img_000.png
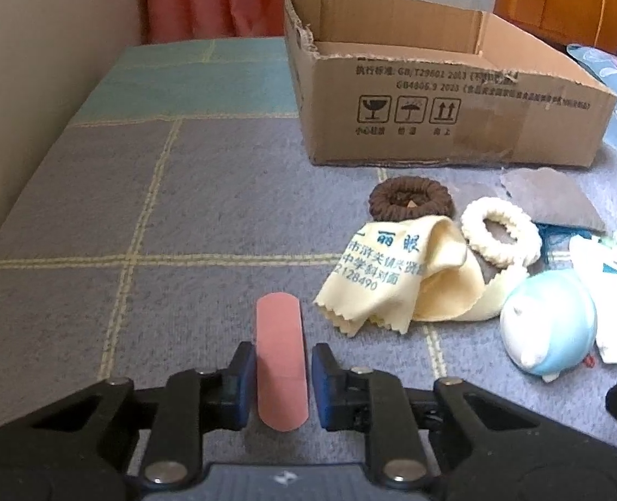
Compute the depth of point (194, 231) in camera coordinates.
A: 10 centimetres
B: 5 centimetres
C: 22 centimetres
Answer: C
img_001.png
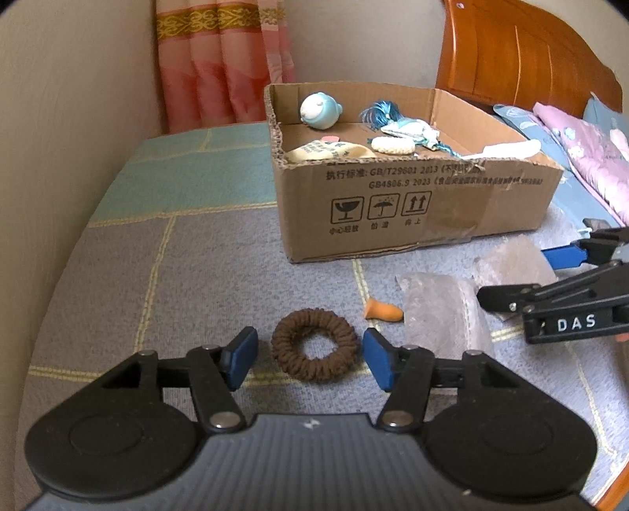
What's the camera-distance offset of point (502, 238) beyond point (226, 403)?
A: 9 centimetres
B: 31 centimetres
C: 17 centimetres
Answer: C
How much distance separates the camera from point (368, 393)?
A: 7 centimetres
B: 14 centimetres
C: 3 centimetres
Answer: B
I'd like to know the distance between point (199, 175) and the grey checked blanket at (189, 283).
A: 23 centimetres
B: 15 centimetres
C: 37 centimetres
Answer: B
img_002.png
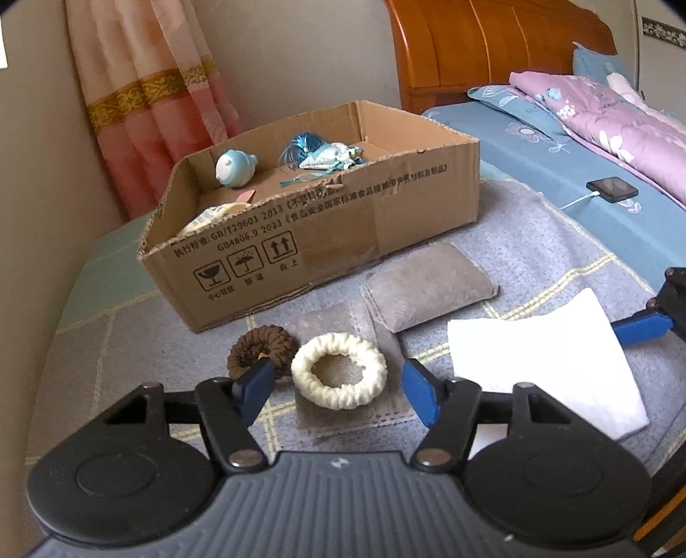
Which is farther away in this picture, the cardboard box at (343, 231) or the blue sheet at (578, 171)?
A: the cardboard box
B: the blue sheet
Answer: B
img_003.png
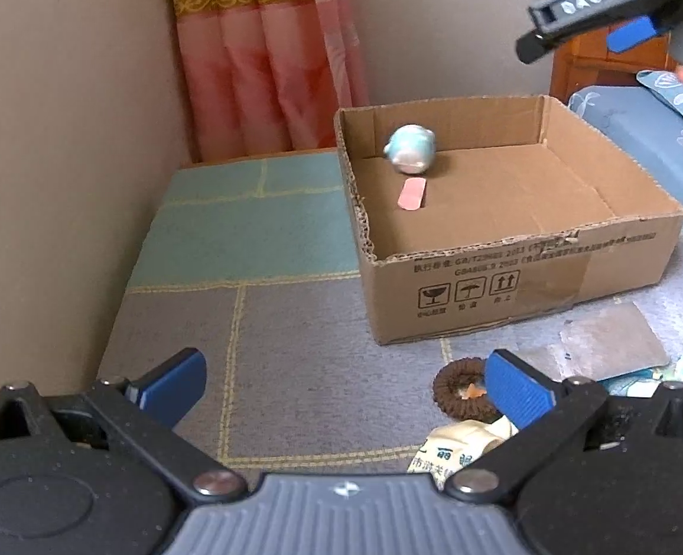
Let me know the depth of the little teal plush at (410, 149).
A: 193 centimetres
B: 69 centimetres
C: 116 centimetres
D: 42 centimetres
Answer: D
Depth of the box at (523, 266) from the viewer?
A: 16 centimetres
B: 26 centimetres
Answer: B
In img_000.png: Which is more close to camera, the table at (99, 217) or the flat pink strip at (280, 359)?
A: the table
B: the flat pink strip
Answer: B
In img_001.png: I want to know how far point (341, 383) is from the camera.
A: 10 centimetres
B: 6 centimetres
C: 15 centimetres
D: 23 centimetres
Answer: C
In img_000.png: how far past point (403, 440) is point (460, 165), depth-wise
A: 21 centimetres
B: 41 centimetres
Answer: A
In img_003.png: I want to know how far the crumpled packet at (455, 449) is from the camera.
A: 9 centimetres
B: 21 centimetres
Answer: B
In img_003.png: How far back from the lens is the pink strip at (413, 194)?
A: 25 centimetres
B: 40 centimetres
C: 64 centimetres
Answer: B
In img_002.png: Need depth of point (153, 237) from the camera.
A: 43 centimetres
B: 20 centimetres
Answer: B
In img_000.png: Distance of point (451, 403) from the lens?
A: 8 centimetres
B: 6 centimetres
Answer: A
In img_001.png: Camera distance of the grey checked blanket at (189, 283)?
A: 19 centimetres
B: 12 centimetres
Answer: A
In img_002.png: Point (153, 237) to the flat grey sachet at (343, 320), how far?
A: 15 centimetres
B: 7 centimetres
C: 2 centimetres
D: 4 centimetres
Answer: A
